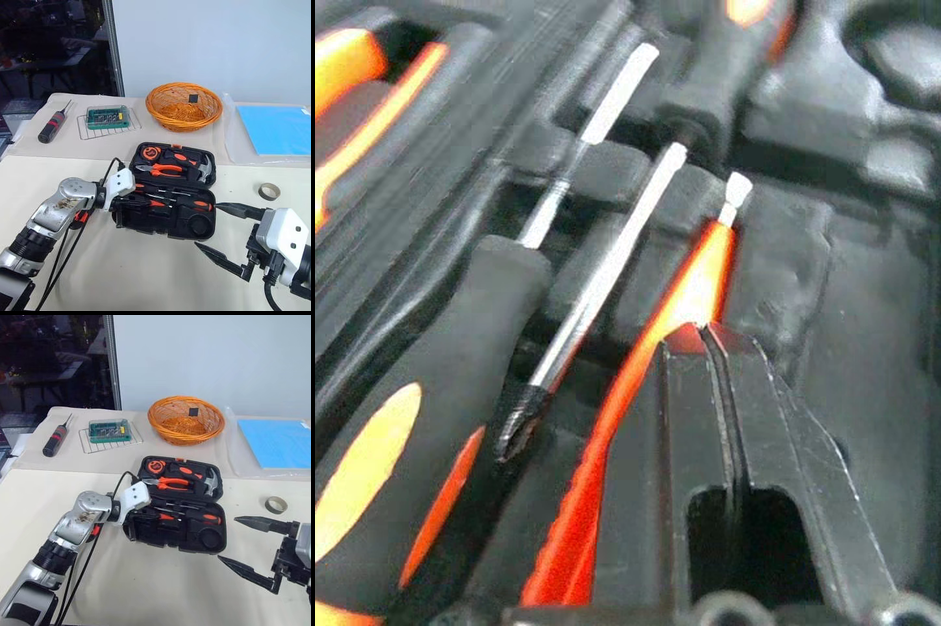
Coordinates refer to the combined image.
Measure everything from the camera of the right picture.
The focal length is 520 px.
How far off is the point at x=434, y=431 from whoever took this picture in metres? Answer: Depth: 0.092m.
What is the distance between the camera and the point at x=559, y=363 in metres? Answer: Depth: 0.108m.
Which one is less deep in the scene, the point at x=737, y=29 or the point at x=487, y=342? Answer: Should be the point at x=487, y=342.
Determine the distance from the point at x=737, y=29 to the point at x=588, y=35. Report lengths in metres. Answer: ~0.044m
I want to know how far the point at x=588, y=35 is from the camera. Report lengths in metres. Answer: About 0.152m from the camera.
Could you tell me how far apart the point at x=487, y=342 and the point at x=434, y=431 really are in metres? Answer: My estimate is 0.020m.
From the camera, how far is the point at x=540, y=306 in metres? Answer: 0.114m, roughly.
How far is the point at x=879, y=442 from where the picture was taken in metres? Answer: Close to 0.108m.
